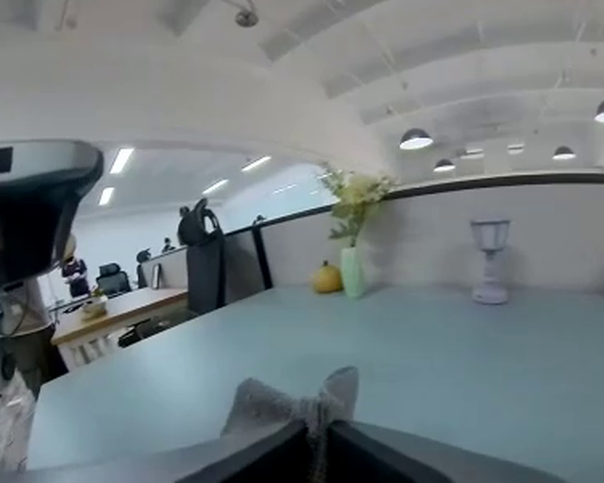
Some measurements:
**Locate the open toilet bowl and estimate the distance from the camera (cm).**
I can't tell, because I don't see any open toilet bowl.

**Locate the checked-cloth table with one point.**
I can't spot any checked-cloth table.

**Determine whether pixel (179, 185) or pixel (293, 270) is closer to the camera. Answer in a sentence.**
The closer one is pixel (293, 270).

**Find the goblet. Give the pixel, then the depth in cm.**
(492, 267), 39 centimetres

